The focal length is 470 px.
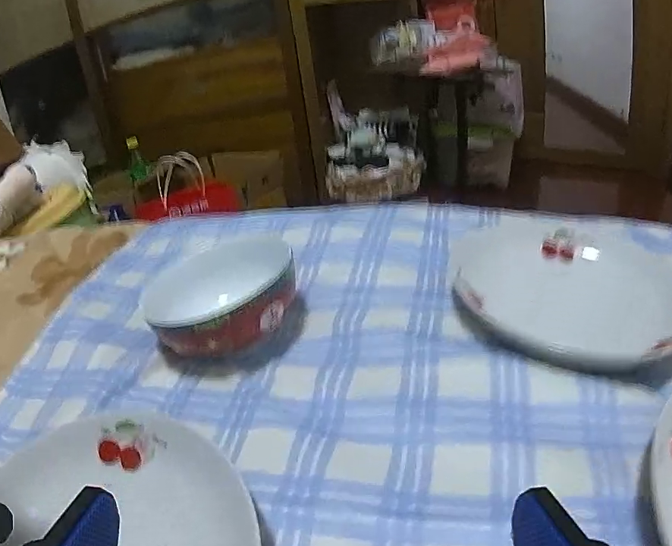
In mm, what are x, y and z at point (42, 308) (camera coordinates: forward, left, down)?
(396, 288, 24)

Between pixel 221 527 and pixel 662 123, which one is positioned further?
pixel 662 123

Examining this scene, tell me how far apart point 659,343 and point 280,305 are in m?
0.25

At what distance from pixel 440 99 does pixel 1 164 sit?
4.459ft

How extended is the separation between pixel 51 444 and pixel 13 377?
133 millimetres

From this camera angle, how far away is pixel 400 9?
130.0cm

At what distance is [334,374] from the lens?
27.3cm

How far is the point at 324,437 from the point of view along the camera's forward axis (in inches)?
9.13

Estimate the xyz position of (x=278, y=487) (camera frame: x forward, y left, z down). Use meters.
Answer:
(0.209, 0.028, 0.103)

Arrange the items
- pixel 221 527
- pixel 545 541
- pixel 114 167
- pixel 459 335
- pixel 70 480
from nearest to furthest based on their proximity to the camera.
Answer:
pixel 545 541, pixel 221 527, pixel 70 480, pixel 459 335, pixel 114 167

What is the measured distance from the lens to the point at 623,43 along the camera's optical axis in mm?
1587

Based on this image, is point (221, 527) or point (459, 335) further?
point (459, 335)

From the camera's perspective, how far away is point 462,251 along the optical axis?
1.116 feet

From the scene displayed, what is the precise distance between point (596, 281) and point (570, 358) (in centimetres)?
13.0

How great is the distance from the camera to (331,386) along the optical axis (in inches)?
10.45

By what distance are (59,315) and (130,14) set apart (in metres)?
1.25

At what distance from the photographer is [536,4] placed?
4.945ft

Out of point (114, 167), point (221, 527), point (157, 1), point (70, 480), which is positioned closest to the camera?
point (221, 527)

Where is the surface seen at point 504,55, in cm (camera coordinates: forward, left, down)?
(163.9, -66.3, -88.7)

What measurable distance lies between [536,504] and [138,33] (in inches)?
64.62

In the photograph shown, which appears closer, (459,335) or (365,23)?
(459,335)

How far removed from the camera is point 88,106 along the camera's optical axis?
147.1 centimetres

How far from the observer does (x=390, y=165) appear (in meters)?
1.28
